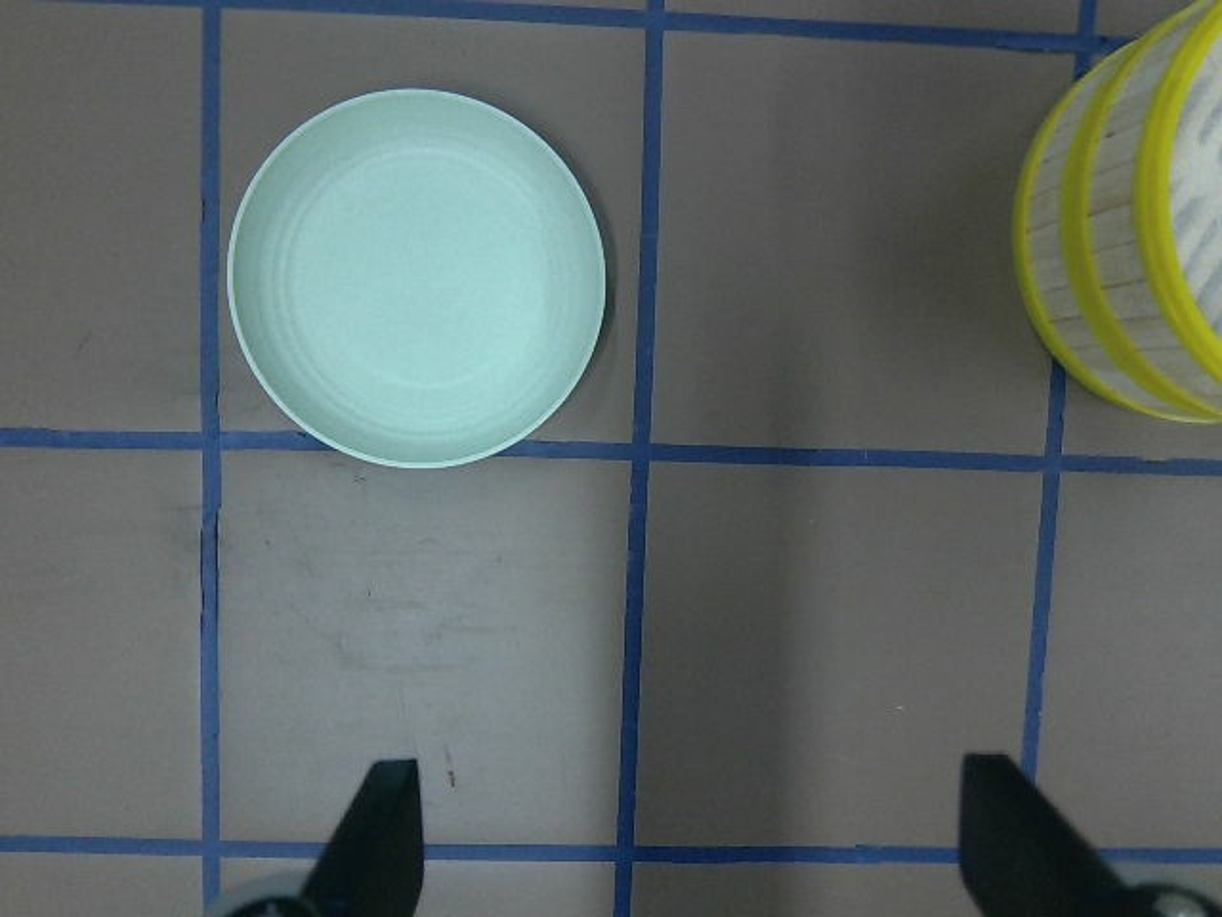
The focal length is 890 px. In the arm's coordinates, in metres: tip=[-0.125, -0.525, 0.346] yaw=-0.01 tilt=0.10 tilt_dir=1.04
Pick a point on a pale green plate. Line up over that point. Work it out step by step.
Pale green plate: at (415, 277)
Where the gripper would land: (613, 545)
Error right in the image ~ -0.108 m
Error up in the image ~ 0.153 m
Image right, in the arm's axes = (cos(yaw), sin(yaw)) = (cos(-0.01), sin(-0.01)) = (1.000, -0.010)
Image up, in the arm's axes = (-sin(yaw), cos(yaw)) = (0.010, 1.000)
Move = error right * image right + error up * image up = -0.108 * (1.000, -0.010) + 0.153 * (0.010, 1.000) = (-0.106, 0.154) m
Goal = tip + move = (-0.125, -0.525) + (-0.106, 0.154) = (-0.231, -0.371) m
Length of the move = sqrt((-0.106)**2 + 0.154**2) = 0.187 m
Lined up to begin with (within 0.02 m)? 0.187 >= 0.02, so no
